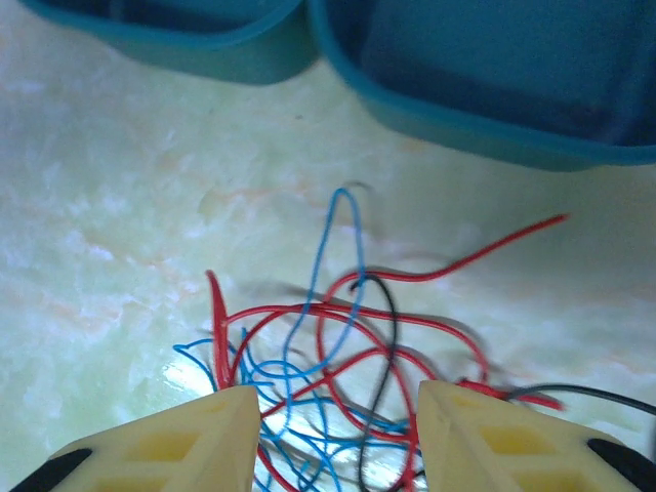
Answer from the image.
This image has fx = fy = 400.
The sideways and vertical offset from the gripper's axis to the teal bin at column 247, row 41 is 0.04 meters left and 0.08 meters up.
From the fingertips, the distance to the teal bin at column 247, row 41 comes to 0.14 meters.
